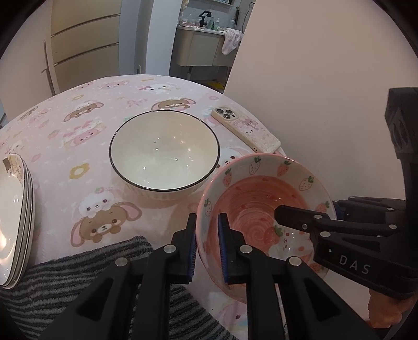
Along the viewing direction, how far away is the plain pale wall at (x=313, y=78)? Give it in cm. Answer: 28.1
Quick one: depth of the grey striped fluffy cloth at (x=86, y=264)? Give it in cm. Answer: 10.5
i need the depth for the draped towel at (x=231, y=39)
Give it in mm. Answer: 1166
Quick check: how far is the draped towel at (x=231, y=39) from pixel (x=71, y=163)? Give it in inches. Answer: 68.3
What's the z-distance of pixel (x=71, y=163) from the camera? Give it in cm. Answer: 18.0
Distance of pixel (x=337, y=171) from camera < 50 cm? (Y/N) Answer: Y
